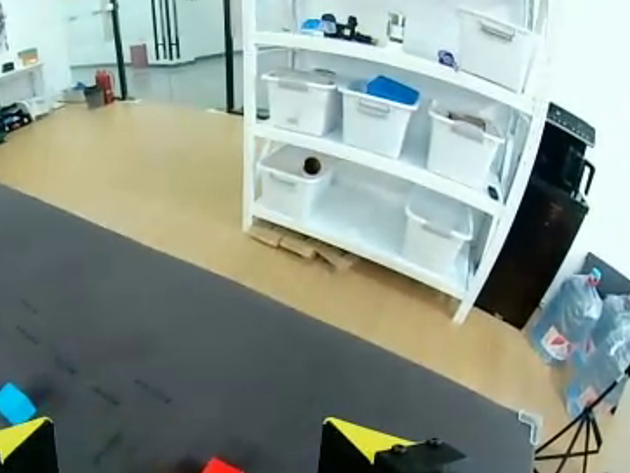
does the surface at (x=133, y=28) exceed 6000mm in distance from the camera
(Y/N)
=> N.
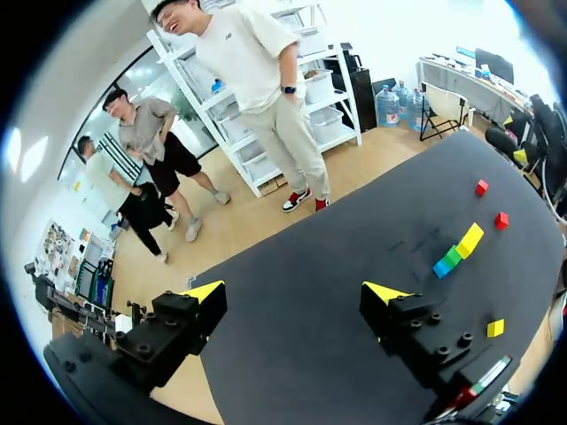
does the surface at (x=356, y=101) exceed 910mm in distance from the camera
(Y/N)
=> Y.
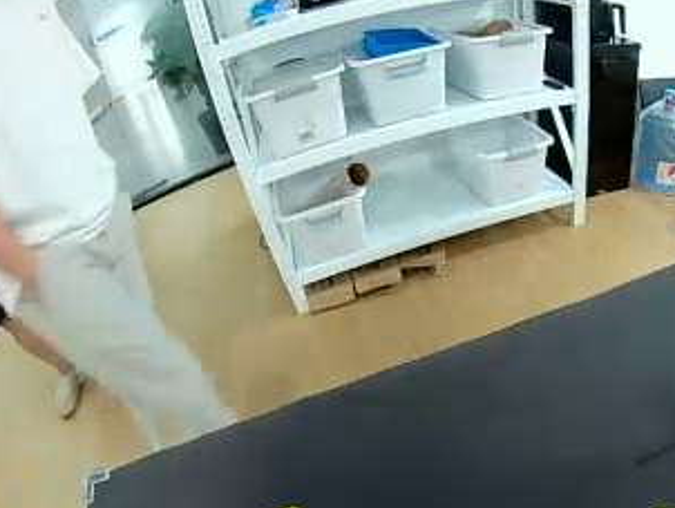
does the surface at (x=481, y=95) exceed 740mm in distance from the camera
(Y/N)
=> Y.
